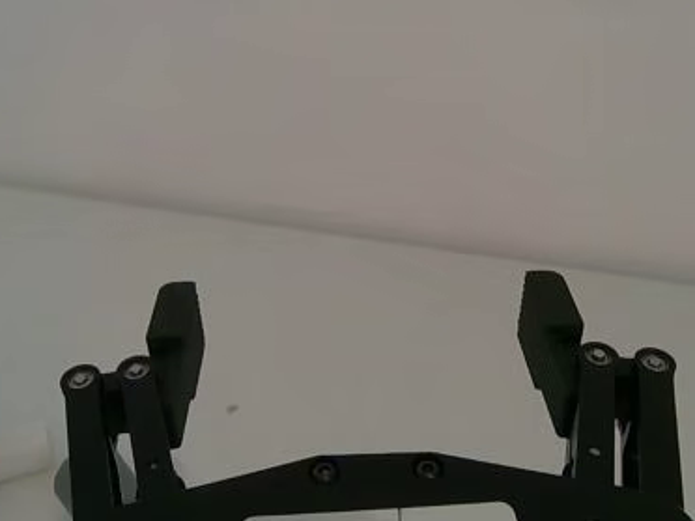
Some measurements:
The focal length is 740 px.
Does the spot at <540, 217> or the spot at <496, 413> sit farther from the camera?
The spot at <540, 217> is farther.
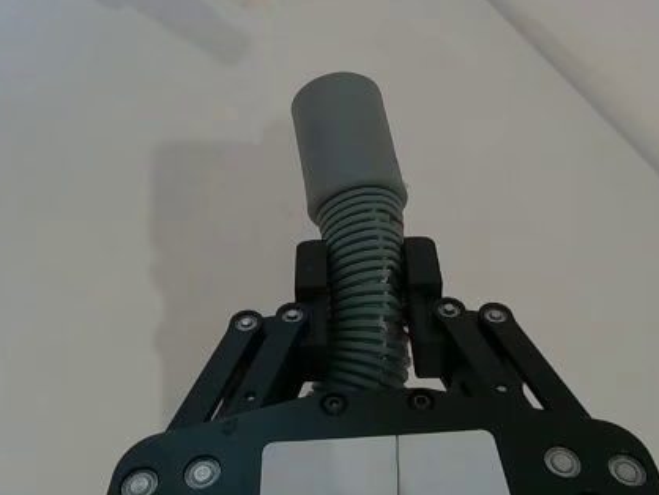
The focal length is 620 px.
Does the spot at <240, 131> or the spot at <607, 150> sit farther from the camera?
The spot at <607, 150> is farther.
